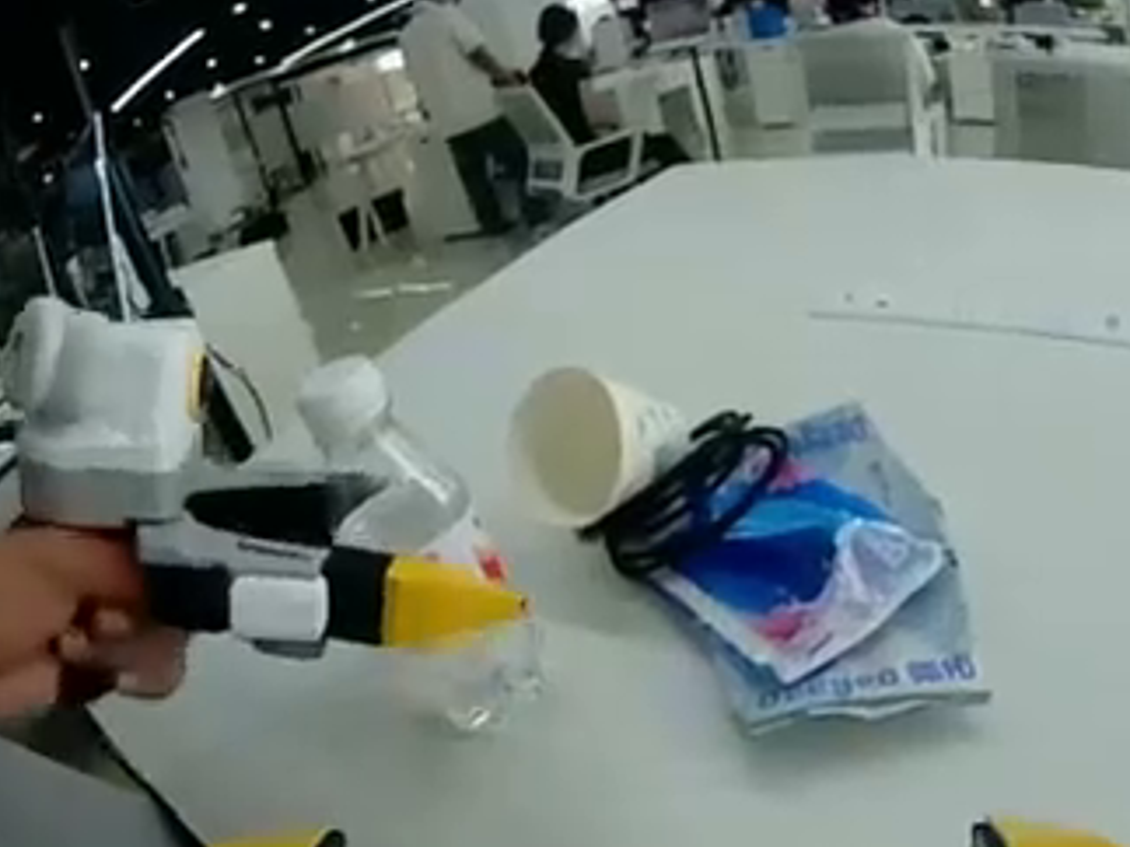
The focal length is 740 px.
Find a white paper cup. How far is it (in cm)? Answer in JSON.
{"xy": [589, 439], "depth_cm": 34.6}
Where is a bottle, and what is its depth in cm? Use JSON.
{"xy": [481, 677], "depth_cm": 30.3}
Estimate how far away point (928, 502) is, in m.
0.356
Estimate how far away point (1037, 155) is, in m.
1.195
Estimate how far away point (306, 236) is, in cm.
493.8
